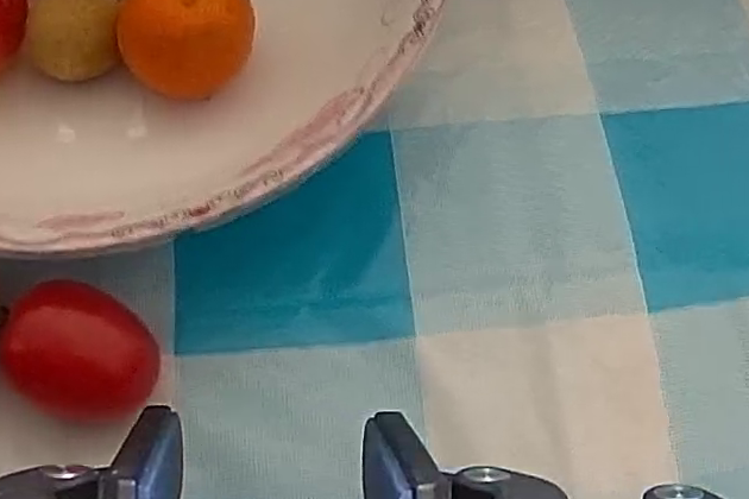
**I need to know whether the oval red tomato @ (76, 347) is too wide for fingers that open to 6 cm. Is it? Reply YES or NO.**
NO

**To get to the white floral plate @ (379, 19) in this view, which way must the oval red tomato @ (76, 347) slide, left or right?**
Right

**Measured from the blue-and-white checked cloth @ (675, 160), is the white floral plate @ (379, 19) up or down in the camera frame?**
Up

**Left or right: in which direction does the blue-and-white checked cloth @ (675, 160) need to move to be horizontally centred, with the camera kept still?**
Left

